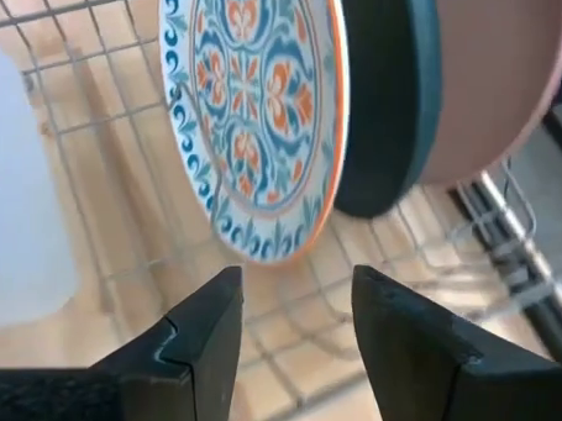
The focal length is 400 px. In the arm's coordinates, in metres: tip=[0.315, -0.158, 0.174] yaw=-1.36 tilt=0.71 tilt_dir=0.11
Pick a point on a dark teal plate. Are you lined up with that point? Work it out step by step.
Dark teal plate: at (388, 88)
Spot straight below the gripper: (265, 330)
Gap right in the picture ≈ 0.037 m
Gap up in the picture ≈ 0.081 m
Picture right, in the arm's axes = (cos(yaw), sin(yaw)) = (cos(-1.36), sin(-1.36)) = (0.209, -0.978)
Picture up, in the arm's axes = (-sin(yaw), cos(yaw)) = (0.978, 0.209)
Move = gap right × picture right + gap up × picture up = 0.037 × (0.209, -0.978) + 0.081 × (0.978, 0.209) = (0.087, -0.019) m
New position = tip + move = (0.315, -0.158) + (0.087, -0.019) = (0.402, -0.177) m
Distance to move = √(0.087² + (-0.019)²) = 0.089 m
Lined up (within 0.02 m)? 0.089 ≥ 0.02, so no
